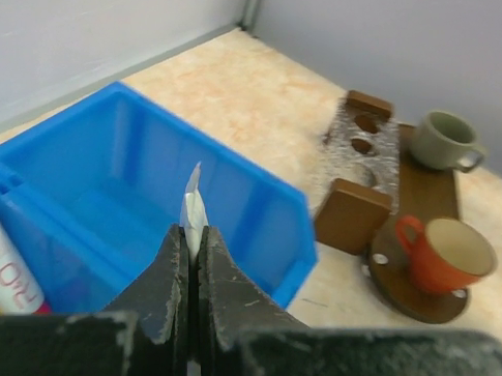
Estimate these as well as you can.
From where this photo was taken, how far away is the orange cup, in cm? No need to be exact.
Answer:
39
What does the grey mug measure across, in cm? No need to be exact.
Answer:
9
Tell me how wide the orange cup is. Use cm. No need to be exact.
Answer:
7
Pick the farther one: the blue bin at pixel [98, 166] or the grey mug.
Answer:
grey mug
